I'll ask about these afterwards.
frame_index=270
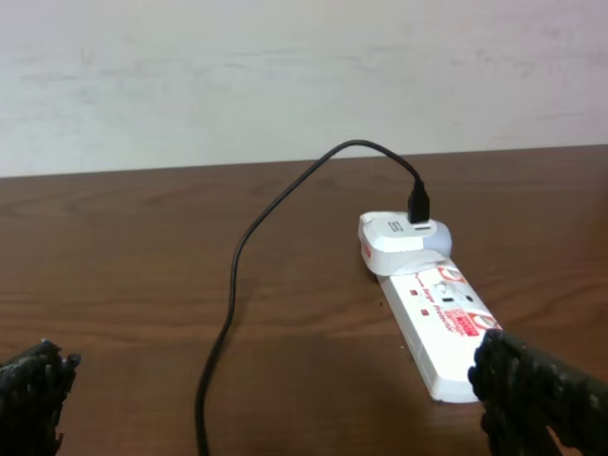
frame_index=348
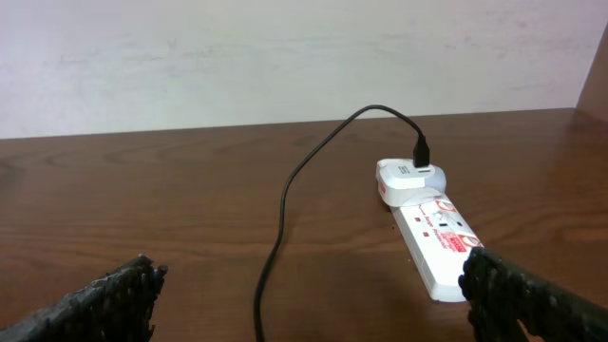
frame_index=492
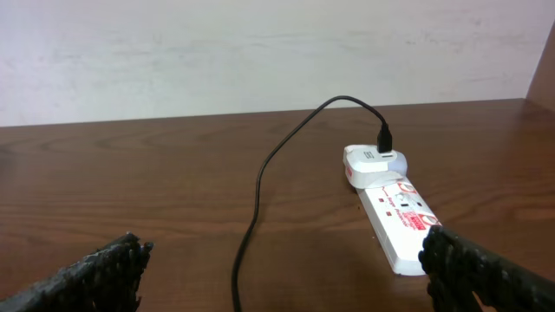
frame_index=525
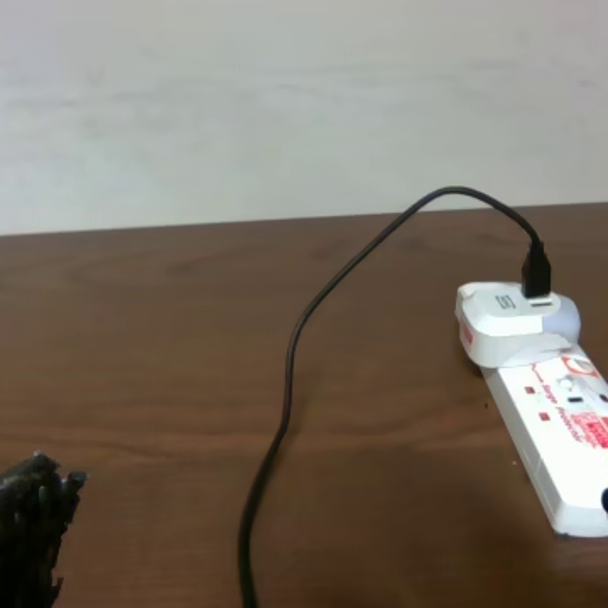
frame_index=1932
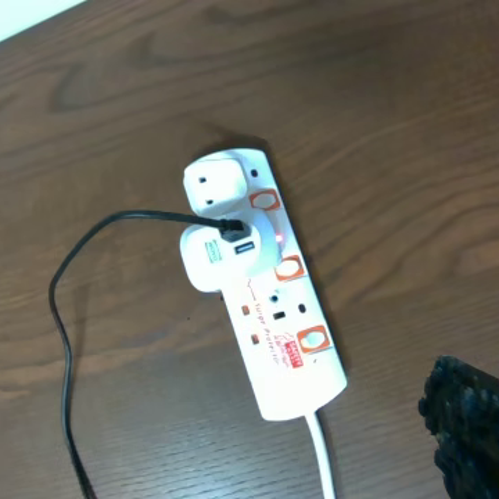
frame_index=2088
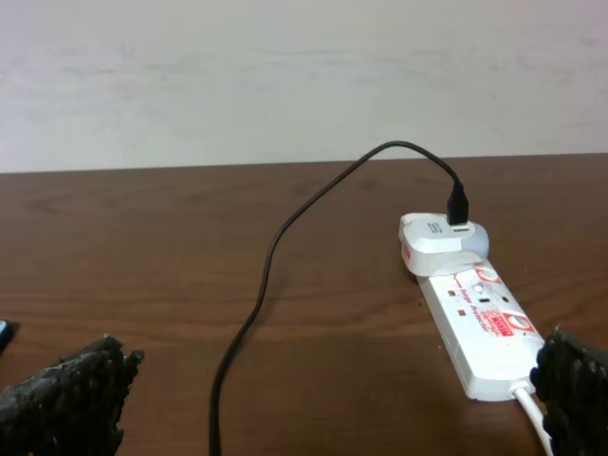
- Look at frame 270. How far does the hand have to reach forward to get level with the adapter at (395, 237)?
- Approximately 22.7 centimeters.
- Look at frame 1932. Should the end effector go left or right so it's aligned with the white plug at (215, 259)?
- Should be right.
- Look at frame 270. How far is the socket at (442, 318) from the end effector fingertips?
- It measures 23.8 centimeters.
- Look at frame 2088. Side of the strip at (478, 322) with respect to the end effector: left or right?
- Right.
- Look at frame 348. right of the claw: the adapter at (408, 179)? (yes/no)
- Yes
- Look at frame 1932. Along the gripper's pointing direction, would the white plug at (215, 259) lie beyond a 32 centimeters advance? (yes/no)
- No
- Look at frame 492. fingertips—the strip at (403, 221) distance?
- Around 23.6 centimeters, I'd say.
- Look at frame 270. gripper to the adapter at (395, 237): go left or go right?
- I'd say right.
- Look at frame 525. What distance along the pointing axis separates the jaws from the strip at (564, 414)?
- 17.5 centimeters from the fingertips.
